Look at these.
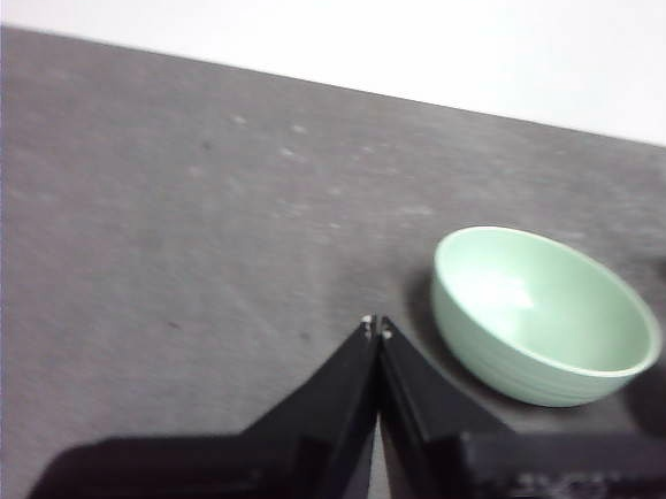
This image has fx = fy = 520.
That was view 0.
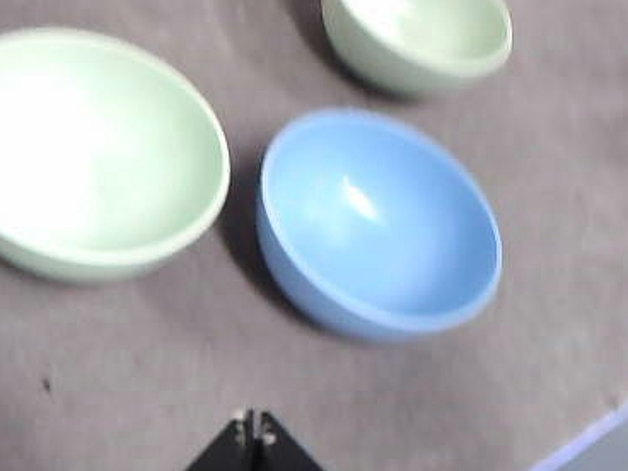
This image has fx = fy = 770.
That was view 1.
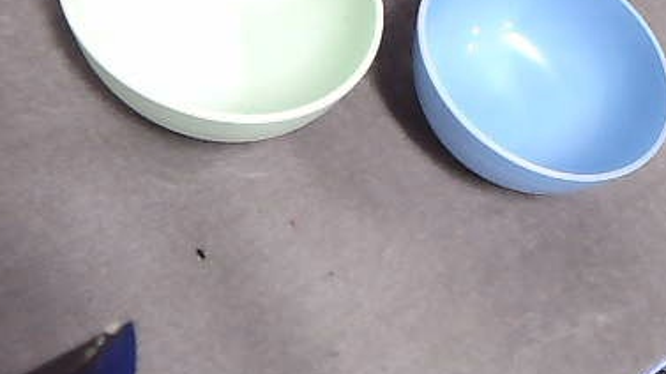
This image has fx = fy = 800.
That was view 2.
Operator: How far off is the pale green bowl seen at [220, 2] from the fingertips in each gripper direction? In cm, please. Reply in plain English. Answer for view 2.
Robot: Roughly 9.4 cm to the left, 1.7 cm up and 29.3 cm forward.
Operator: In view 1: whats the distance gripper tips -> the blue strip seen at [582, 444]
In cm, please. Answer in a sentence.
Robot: That's about 38.2 cm.
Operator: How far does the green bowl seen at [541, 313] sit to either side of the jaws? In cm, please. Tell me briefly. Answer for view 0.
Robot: Approximately 11.7 cm to the right.
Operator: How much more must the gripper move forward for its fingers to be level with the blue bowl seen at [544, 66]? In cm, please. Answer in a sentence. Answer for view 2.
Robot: I'd say 33.4 cm.
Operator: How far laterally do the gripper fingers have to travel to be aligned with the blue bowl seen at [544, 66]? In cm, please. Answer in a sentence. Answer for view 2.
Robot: It comes to 7.7 cm to the right.
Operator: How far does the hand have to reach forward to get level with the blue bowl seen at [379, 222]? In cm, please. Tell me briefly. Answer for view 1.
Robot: Roughly 33.3 cm ahead of the tips.
